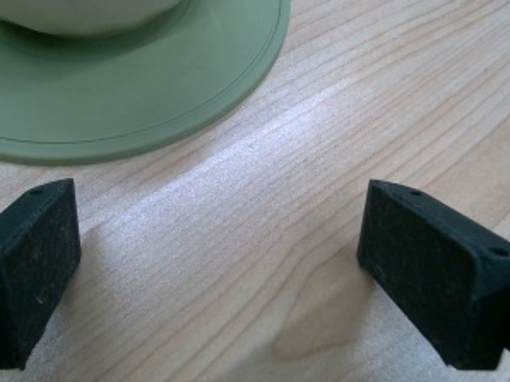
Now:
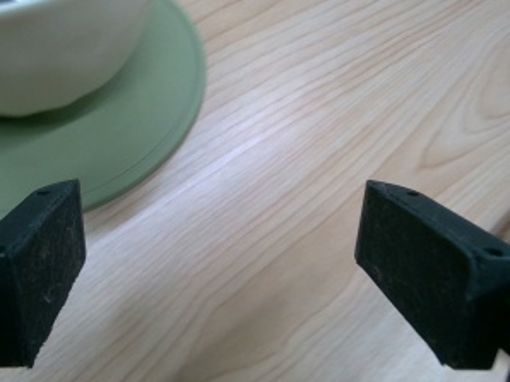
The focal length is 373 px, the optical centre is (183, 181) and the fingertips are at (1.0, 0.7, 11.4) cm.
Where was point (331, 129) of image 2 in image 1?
[443, 70]
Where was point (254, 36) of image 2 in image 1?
out of view
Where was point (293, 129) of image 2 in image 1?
[395, 69]
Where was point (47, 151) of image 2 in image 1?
[107, 79]
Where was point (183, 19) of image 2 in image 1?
out of view
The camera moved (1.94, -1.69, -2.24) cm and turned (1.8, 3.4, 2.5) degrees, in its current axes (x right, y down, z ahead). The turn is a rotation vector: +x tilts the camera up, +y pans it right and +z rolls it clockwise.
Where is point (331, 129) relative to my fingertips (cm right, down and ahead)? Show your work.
Match in image 1: (443, 70)
Lens distortion: small
With the camera's turn undone = (443, 70) rotated by (-1.8, -3.4, -2.5) degrees = (405, 76)
Parallax in x = 405 - 331 = 74 px
Pixels from centre = 405 - 183 = 222 px
Depth = (focal length * move right - pixels from centre * move ahead) / parallax = (373 * 1.94 - 222 * (-2.24)) / 74 = (723.62 - (-497.28)) / 74 = 1220.9 / 74 = 16.5 cm
Right of the camera = (x - centre x) * depth / focal length = (331 - 183) * 16.5 / 373 = 6.5 cm
Down from the camera = (y - centre y) * depth / focal length = (129 - 181) * 16.5 / 373 = -2.3 cm
Offset = (right, down, depth) - fingertips = (6.5, -2.3, 16.5) - (1.0, 0.7, 11.4) = (5.5, -3.0, 5.1) cm
Would closing now pinch that exact spot? no
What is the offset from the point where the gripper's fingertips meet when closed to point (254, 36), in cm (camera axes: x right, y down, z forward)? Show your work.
Match in image 1: out of view, so can't triangulate
Depth by eye ~ 19.0 cm
Right of the camera = (x - centre x) * depth / focal length = (254 - 183) * 19.0 / 373 = 3.6 cm
Down from the camera = (y - centre y) * depth / focal length = (36 - 181) * 19.0 / 373 = -7.4 cm
Offset = (right, down, depth) - fingertips = (3.6, -7.4, 19.0) - (1.0, 0.7, 11.4) = (2.6, -8.1, 7.6) cm
Would closing now pinch that exact spot? no
